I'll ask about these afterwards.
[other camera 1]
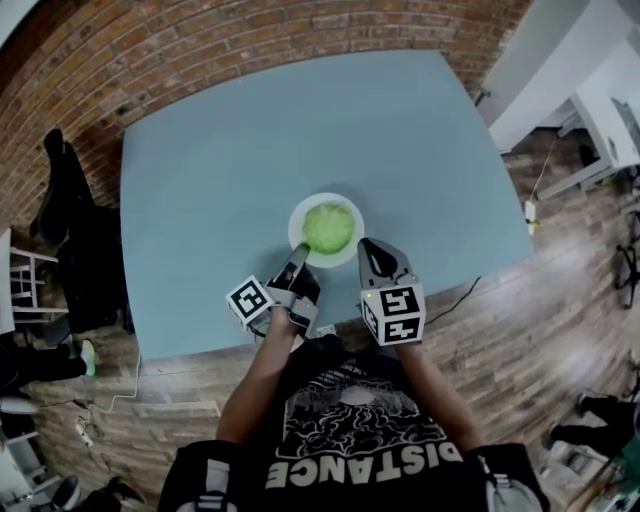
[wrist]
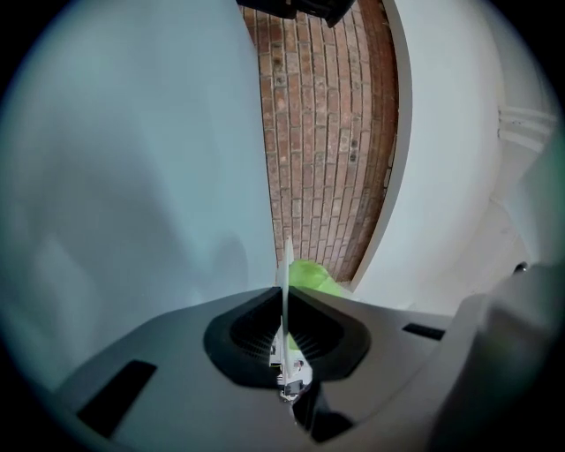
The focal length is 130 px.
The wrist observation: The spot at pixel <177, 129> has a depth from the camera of 9.5 centimeters.
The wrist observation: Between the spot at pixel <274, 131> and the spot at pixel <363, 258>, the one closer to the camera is the spot at pixel <274, 131>.
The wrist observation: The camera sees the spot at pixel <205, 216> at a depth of 15.8 centimeters.
